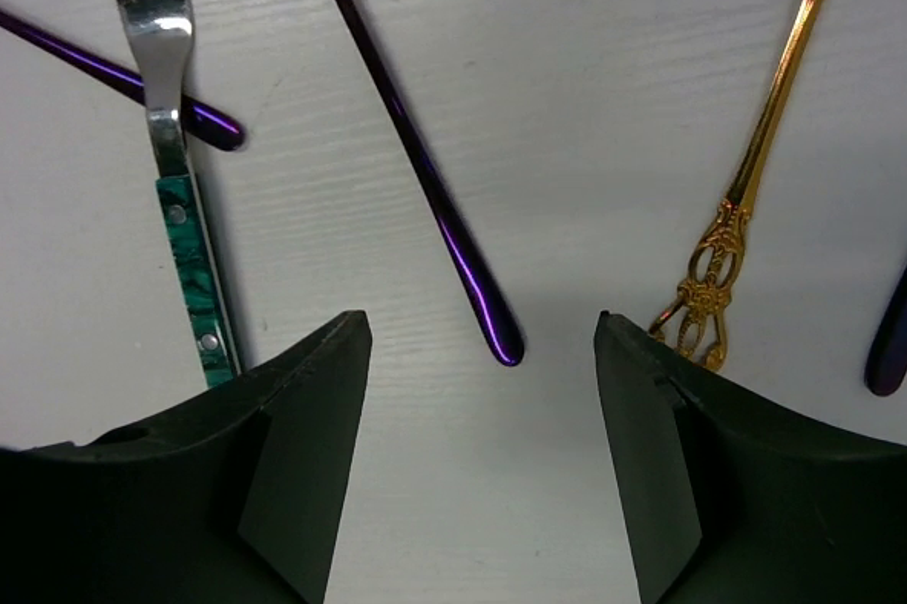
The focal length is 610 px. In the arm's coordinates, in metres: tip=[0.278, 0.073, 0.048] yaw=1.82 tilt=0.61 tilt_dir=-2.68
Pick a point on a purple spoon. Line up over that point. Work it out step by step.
Purple spoon: pixel (503, 339)
Where the gripper would land: (502, 267)
Gap right in the picture ≈ 0.001 m
Gap up in the picture ≈ -0.024 m
Picture right, in the arm's axes = (cos(yaw), sin(yaw)) = (cos(1.82), sin(1.82)) = (-0.247, 0.969)
Picture up, in the arm's axes = (-sin(yaw), cos(yaw)) = (-0.969, -0.247)
Move = gap right × picture right + gap up × picture up = 0.001 × (-0.247, 0.969) + (-0.024) × (-0.969, -0.247) = (0.023, 0.007) m
Target = tip + move = (0.278, 0.073) + (0.023, 0.007) = (0.301, 0.080) m
Distance to move = √(0.023² + 0.007²) = 0.024 m
Already lined up (within 0.02 m)? 0.024 ≥ 0.02, so no
